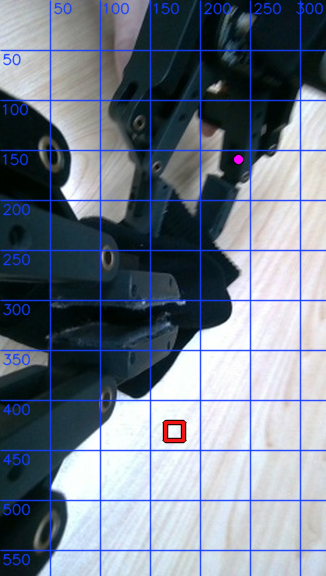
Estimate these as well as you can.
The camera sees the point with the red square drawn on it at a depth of 178 millimetres.
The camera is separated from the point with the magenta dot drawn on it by 168 millimetres.
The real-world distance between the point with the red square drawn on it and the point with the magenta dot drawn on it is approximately 165 millimetres.
